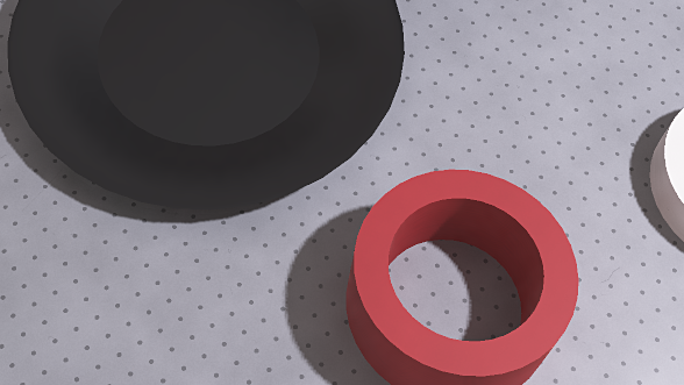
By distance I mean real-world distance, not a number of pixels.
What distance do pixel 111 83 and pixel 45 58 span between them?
0.130ft

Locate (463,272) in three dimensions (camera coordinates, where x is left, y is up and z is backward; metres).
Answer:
(-0.065, -0.043, -0.547)

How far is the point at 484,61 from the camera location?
2.021 ft

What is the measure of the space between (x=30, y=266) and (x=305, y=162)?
0.157 meters

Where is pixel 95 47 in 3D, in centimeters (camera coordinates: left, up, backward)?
(14.7, 8.7, -59.4)

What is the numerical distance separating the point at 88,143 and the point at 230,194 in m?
0.086

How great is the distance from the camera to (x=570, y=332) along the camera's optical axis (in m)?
0.536

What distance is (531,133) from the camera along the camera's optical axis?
594mm

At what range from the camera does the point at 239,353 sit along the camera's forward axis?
0.516 metres

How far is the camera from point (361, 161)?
0.576 m

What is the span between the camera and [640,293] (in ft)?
1.803

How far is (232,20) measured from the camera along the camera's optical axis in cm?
61.2

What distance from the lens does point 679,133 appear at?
1.877 ft

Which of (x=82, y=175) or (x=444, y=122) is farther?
(x=444, y=122)

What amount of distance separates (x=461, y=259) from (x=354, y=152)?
8.2 centimetres

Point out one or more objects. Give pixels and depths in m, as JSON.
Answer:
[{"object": "plate", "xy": [206, 50], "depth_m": 0.600}]
